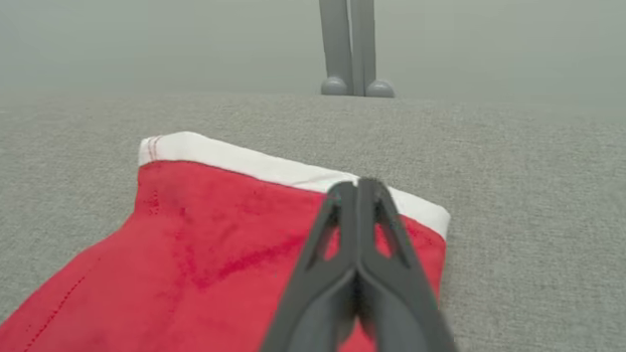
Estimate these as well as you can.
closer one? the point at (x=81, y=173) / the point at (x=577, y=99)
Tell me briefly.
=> The closer one is the point at (x=81, y=173).
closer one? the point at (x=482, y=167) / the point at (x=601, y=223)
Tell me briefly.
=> The closer one is the point at (x=601, y=223).
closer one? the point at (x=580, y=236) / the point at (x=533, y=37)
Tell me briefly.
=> The closer one is the point at (x=580, y=236).
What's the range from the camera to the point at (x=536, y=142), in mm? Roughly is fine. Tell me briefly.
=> 324 millimetres from the camera.
